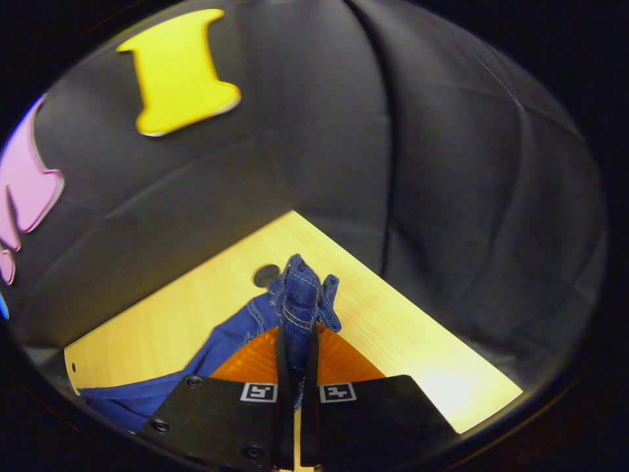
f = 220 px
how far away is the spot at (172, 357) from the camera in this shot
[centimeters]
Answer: 23.2 cm.
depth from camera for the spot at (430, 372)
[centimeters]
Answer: 18.1 cm.
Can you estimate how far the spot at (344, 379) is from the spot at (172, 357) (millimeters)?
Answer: 336 mm.
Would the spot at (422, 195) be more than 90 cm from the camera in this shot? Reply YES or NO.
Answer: NO.
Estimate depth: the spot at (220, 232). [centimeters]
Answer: 37.9 cm.
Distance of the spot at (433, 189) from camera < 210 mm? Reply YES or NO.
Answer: NO.
